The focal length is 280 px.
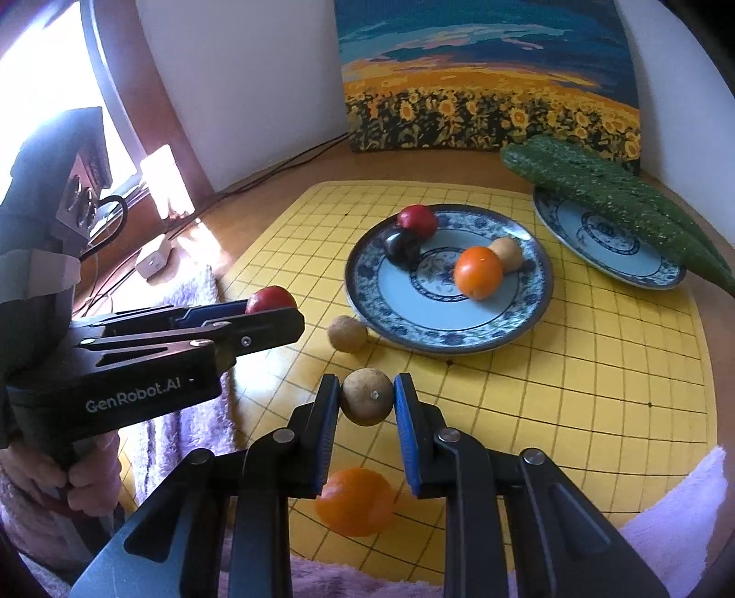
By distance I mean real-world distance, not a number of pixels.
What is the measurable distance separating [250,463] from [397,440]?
0.299 feet

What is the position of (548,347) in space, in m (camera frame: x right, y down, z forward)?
(0.110, 0.024, 0.147)

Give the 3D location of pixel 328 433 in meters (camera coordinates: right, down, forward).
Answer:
(-0.013, 0.041, 0.086)

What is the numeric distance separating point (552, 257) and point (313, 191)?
294mm

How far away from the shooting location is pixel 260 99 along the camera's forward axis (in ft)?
1.286

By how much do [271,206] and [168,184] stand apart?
26.3 centimetres

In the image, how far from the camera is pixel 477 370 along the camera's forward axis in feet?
0.493

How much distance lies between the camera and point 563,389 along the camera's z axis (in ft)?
0.420

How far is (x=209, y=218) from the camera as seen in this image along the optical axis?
403mm

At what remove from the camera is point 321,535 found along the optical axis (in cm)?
10.8

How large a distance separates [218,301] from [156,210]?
14.97 inches

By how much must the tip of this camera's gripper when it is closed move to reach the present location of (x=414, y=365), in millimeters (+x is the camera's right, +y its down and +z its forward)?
(26, -3, 33)

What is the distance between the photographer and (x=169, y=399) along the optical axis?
66 millimetres

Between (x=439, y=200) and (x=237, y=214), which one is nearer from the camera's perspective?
(x=439, y=200)

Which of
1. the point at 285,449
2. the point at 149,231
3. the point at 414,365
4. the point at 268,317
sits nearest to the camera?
the point at 285,449

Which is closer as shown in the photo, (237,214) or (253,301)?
(253,301)

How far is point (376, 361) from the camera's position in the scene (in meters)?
0.169

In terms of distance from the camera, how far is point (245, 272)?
0.262 metres

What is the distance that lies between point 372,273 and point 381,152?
0.301 metres

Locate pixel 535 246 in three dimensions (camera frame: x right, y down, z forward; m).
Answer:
(0.125, -0.046, 0.181)

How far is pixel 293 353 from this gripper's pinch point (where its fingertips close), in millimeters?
77

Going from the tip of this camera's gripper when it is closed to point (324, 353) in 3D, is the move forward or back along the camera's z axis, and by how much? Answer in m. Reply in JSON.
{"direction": "forward", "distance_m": 0.052}

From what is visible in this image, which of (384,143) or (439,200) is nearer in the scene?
(439,200)

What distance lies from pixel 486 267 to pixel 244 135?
516mm

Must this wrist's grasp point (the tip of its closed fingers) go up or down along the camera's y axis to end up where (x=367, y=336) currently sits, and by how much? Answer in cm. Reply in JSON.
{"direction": "up", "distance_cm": 1.9}

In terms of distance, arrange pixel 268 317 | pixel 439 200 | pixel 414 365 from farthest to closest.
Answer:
pixel 439 200 → pixel 414 365 → pixel 268 317

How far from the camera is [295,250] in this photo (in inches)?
10.42
